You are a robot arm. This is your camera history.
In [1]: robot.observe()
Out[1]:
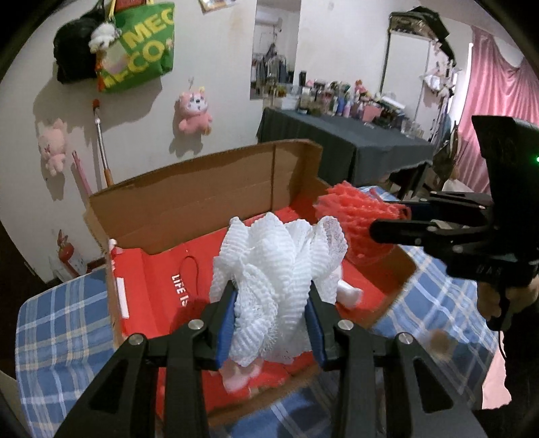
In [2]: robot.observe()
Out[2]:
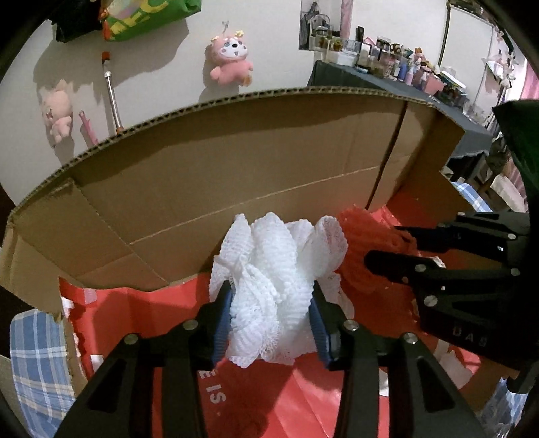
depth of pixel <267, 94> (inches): 2.9
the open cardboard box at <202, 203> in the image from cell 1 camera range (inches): 11.7
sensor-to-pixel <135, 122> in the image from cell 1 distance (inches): 29.2
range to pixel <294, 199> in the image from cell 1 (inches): 16.1
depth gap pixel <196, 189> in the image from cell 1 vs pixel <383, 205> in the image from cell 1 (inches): 5.2
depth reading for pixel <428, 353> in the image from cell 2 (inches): 2.0
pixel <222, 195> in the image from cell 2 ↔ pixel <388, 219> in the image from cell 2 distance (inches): 7.7
